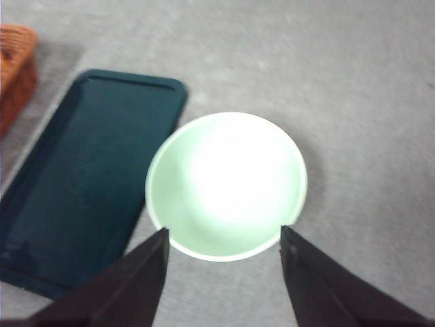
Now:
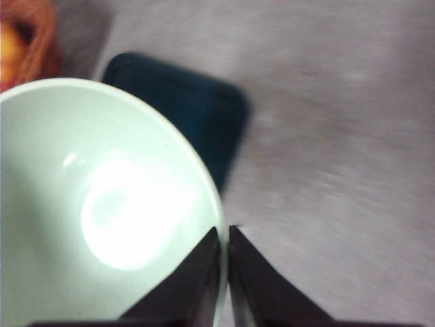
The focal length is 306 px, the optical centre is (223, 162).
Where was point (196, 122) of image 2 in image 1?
[145, 107]
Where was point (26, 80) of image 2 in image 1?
[7, 75]
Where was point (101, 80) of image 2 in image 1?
[68, 90]
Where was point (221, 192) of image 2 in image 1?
hidden
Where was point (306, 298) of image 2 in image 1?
on the gripper
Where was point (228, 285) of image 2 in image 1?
on the gripper
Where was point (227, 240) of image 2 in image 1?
on the gripper
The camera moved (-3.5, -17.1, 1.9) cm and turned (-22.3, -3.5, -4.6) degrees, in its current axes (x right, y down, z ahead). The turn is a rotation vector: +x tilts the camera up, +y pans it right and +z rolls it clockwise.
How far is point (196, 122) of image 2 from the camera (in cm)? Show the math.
In image 1: (145, 107)
Lens distortion: small
Corrected for the turn = (145, 107) rotated by (22.3, 3.5, 4.6) degrees = (164, -38)
Disparity in y = -38 - 122 = -160 px
Pixels from centre = -38 - 162 = -200 px
Depth = (focal length × move down - pixels from centre × move ahead) / disparity = (306 × (-17.1) - (-200) × 1.9) / (-160) = (-5232.6 - (-380)) / (-160) = -4852.6 / (-160) = 30.3 cm
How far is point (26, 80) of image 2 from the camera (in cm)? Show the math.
In image 1: (7, 75)
Lens distortion: small
Corrected for the turn = (7, 75) rotated by (22.3, 3.5, 4.6) degrees = (3, -92)
Disparity in y = -92 - 80 = -172 px
Pixels from centre = -92 - 162 = -254 px
Depth = (focal length × move down - pixels from centre × move ahead) / disparity = (306 × (-17.1) - (-254) × 1.9) / (-172) = (-5232.6 - (-482.6)) / (-172) = -4750 / (-172) = 27.6 cm
